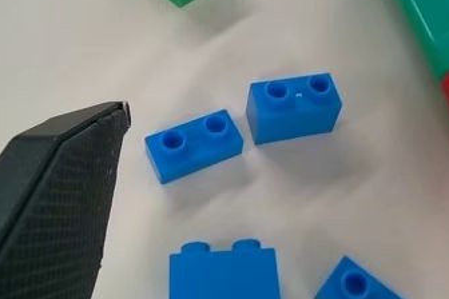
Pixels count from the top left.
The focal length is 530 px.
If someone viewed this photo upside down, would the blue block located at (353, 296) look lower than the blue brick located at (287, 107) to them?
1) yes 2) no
2) no
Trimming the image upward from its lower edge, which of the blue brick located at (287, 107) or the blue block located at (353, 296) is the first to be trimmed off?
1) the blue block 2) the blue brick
1) the blue block
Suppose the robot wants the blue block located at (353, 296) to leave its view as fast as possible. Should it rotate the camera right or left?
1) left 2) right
1) left
